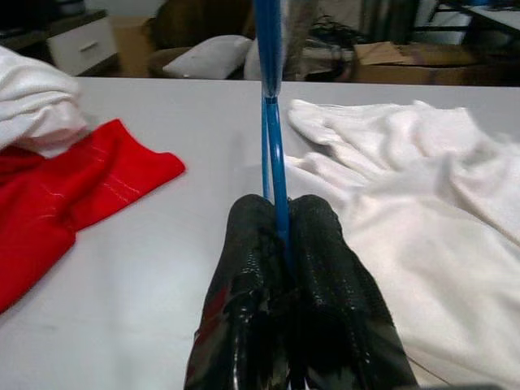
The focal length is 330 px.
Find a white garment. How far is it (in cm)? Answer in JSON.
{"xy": [42, 121], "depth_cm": 30.0}
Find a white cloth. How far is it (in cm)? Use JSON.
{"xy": [421, 190], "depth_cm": 26.8}
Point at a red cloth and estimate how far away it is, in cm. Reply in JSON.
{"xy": [58, 195], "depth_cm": 27.1}
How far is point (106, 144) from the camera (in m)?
0.34
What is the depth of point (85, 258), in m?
0.23
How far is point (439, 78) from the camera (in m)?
1.12
